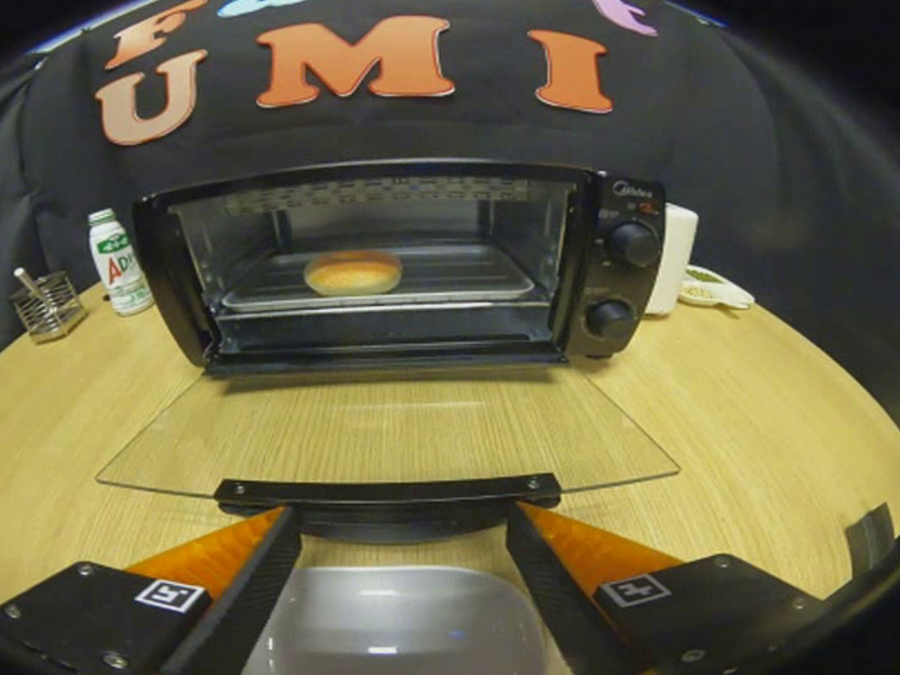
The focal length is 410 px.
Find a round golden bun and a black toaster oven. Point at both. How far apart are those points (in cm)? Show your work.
Round golden bun: at (345, 271), depth ≈ 30.7 cm
Black toaster oven: at (523, 243), depth ≈ 33.3 cm
Difference in the image plane ≈ 15.6 cm
Depth difference = 33.3 - 30.7 = 2.6 cm
Total distance = √(difference in the image plane² + depth difference²) = √(15.6² + 2.6²) = 15.8 cm
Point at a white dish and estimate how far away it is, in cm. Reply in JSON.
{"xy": [400, 630], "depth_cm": 14.2}
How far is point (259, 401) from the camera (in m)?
0.313
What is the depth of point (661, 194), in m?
0.209
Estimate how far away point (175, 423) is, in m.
0.290
